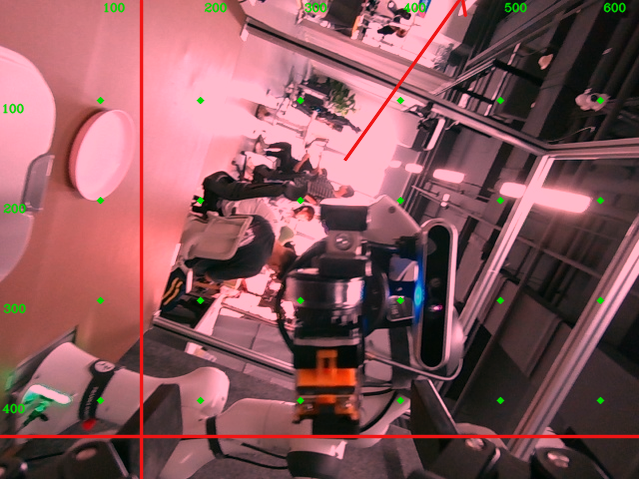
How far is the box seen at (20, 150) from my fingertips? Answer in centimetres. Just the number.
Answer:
37.9
